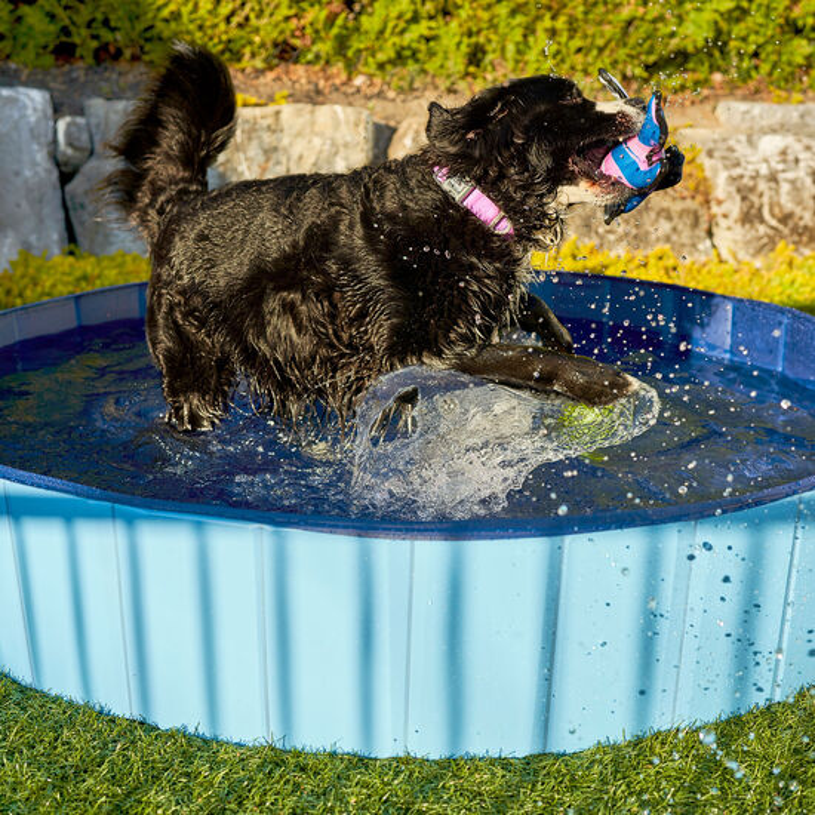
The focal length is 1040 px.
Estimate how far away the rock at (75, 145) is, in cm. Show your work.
Edges: (72, 115), (71, 175)
Real span: about 36.5 cm
Apparent span = sqrt((72 - 71)^2 + (175 - 115)^2) = 60 px
Depth = focal length * real span / apparent span = 1040 * 36.5 / 60 = 632.7 cm
